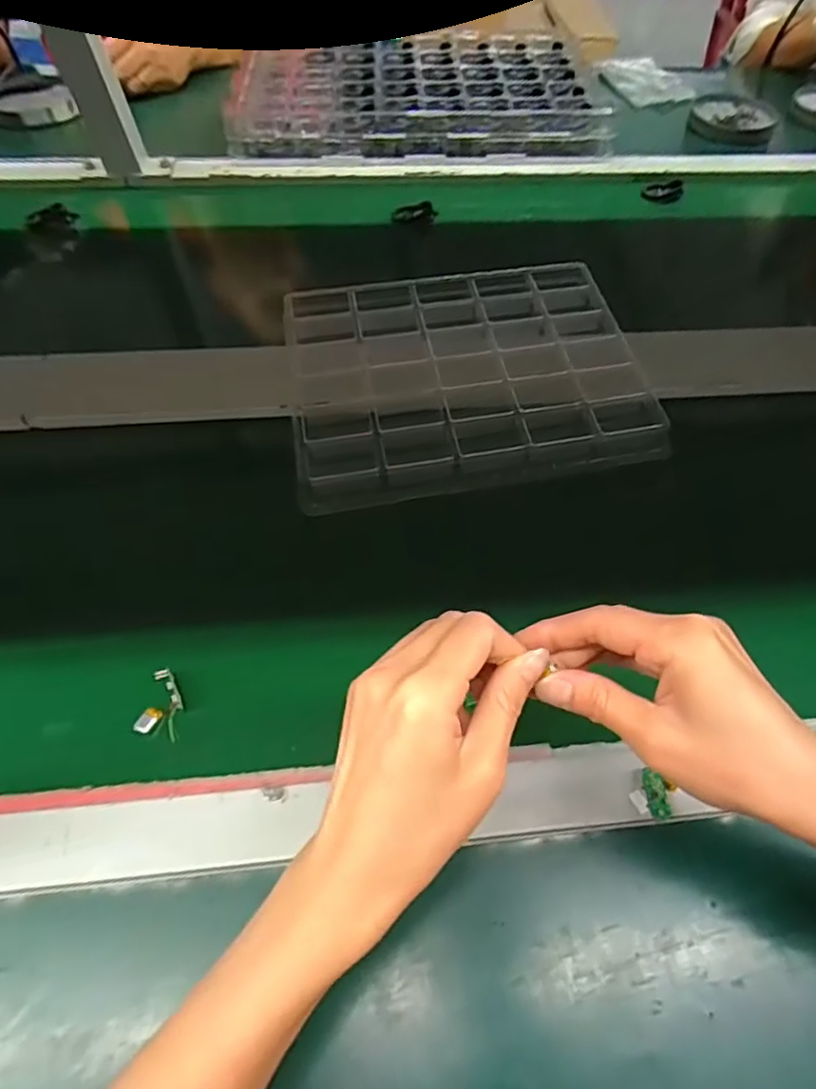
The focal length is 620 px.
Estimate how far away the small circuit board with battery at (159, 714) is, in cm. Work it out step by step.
Opposite edges: (168, 668), (149, 735)
Physical span ≈ 4.3 cm
Span in the image = √((168 - 149)² + (735 - 668)²) = 70 px
Depth = focal length × physical span / span in the image = 620 × 4.3 / 70 = 38.1 cm
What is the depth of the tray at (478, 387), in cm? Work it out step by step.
Opposite edges: (295, 453), (665, 412)
Physical span ≈ 32.8 cm
Span in the image = √((665 - 295)² + (453 - 412)²) = 372 px
Depth = focal length × physical span / span in the image = 620 × 32.8 / 372 = 54.7 cm
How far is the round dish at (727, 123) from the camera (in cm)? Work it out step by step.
Opposite edges: (689, 109), (776, 128)
Physical span ≈ 12.4 cm
Span in the image = √((776 - 689)² + (128 - 109)²) = 89 px
Depth = focal length × physical span / span in the image = 620 × 12.4 / 89 = 86.4 cm
